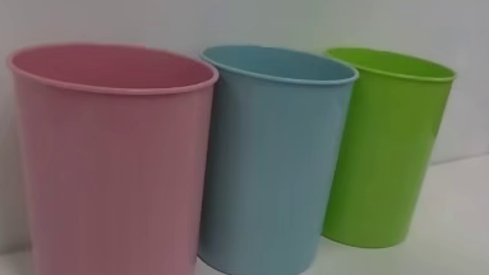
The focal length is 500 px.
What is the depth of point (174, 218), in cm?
42.7
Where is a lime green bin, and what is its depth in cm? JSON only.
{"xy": [393, 120], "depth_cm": 56.7}
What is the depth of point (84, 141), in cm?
36.0
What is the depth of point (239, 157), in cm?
48.9
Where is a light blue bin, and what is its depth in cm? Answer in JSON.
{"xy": [275, 134], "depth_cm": 47.2}
